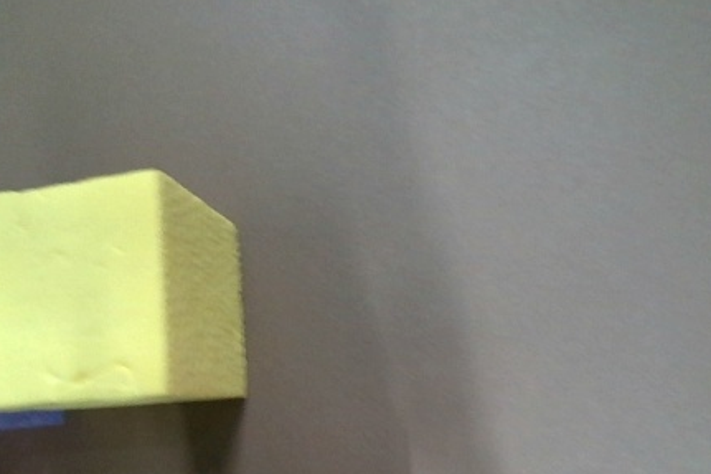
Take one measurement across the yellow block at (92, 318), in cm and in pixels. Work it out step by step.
Physical span ≈ 6.1 cm
Edges: (84, 181), (98, 407)
Apparent span = √((98 - 84)² + (407 - 181)²) = 226 px
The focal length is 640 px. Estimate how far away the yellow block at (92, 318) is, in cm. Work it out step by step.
Depth = focal length · physical span / apparent span = 640 · 6.1 / 226 = 17.3 cm
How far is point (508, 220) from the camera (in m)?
0.213
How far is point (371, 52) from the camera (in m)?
0.228
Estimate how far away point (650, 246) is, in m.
0.206
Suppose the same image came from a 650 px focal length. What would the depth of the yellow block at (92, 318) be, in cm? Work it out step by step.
Depth = focal length · physical span / apparent span = 650 · 6.1 / 226 = 17.5 cm
